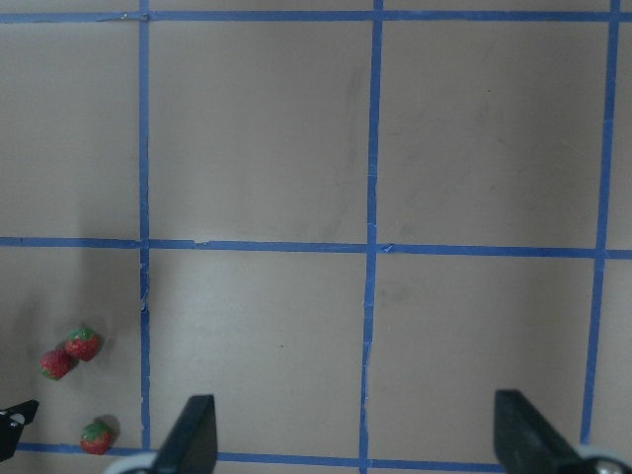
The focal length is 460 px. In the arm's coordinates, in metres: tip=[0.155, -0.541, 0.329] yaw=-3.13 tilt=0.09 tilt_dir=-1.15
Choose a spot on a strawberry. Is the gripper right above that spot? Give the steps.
Strawberry: pixel (82, 345)
Spot straight below the gripper: (344, 286)
Error right in the picture ≈ -0.273 m
Error up in the picture ≈ -0.053 m
Picture right, in the arm's axes = (cos(yaw), sin(yaw)) = (cos(-3.13), sin(-3.13)) = (-1.000, -0.012)
Picture up, in the arm's axes = (-sin(yaw), cos(yaw)) = (0.012, -1.000)
Move = error right × picture right + error up × picture up = -0.273 × (-1.000, -0.012) + (-0.053) × (0.012, -1.000) = (0.272, 0.056) m
Goal = tip + move = (0.155, -0.541) + (0.272, 0.056) = (0.427, -0.485) m
Distance to move = √(0.272² + 0.056²) = 0.278 m
Lined up (within 0.02 m)? 0.278 ≥ 0.02, so no
